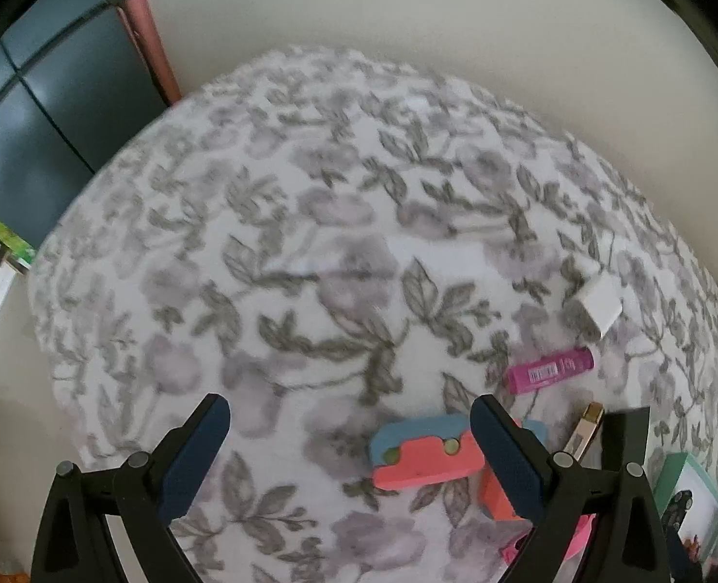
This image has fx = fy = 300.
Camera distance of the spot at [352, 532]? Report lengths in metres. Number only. 0.150
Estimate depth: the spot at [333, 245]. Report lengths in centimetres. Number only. 23.1
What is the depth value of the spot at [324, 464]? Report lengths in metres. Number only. 0.172
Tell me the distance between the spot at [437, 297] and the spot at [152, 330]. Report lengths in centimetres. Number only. 24.2
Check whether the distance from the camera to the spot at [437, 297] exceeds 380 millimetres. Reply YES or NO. NO
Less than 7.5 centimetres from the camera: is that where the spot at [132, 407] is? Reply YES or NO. NO
